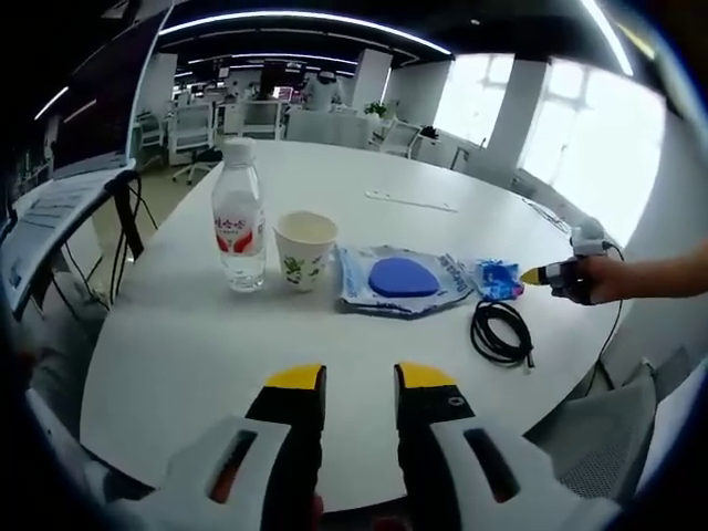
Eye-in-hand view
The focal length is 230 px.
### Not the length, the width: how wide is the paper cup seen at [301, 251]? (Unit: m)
Approximately 0.061 meters.

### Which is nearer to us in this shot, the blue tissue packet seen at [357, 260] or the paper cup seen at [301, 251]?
The paper cup.

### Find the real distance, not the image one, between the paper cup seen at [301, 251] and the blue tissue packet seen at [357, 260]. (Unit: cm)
Approximately 11.5 centimeters.

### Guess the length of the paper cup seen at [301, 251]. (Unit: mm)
Approximately 92 millimeters.

